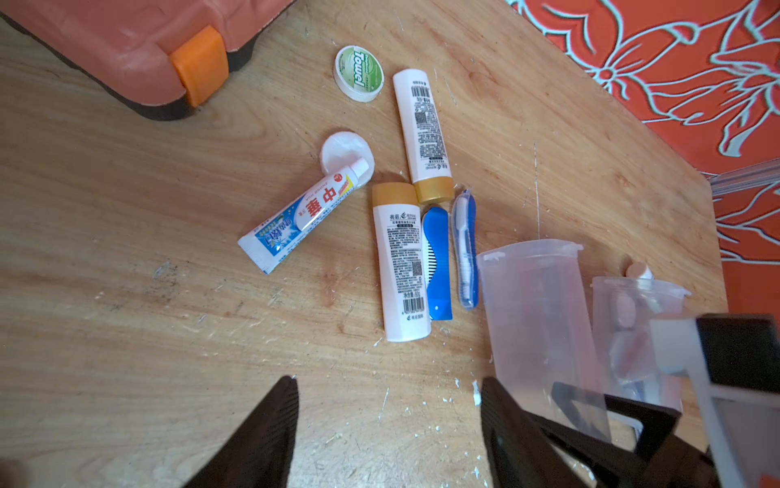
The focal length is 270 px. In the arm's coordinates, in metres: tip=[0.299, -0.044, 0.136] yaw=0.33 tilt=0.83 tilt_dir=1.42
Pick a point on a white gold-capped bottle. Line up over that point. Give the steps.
White gold-capped bottle: pixel (401, 271)
Where the gripper would land: (320, 348)
Offset right in the picture ≈ 0.054 m
Offset up in the picture ≈ 0.053 m
Picture right, in the arm's axes = (cos(yaw), sin(yaw)) = (cos(0.33), sin(0.33)) = (0.946, 0.324)
Picture up, in the arm's axes = (-sin(yaw), cos(yaw)) = (-0.324, 0.946)
Move = offset right * picture right + offset up * picture up = 0.054 * (0.946, 0.324) + 0.053 * (-0.324, 0.946) = (0.034, 0.068) m
New position = tip + move = (0.299, -0.044) + (0.034, 0.068) = (0.333, 0.024) m
Length of the move = sqrt(0.034^2 + 0.068^2) = 0.076 m
Lined up before the move (within 0.02 m)? 0.076 >= 0.02, so no
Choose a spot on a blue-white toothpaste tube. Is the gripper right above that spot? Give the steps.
Blue-white toothpaste tube: pixel (302, 216)
Where the gripper would land: (320, 348)
Offset right in the picture ≈ -0.022 m
Offset up in the picture ≈ 0.087 m
Picture right, in the arm's axes = (cos(yaw), sin(yaw)) = (cos(0.33), sin(0.33)) = (0.946, 0.324)
Picture up, in the arm's axes = (-sin(yaw), cos(yaw)) = (-0.324, 0.946)
Move = offset right * picture right + offset up * picture up = -0.022 * (0.946, 0.324) + 0.087 * (-0.324, 0.946) = (-0.049, 0.075) m
New position = tip + move = (0.299, -0.044) + (-0.049, 0.075) = (0.250, 0.031) m
Length of the move = sqrt((-0.049)^2 + 0.075^2) = 0.090 m
Lined up (within 0.02 m)? 0.090 >= 0.02, so no
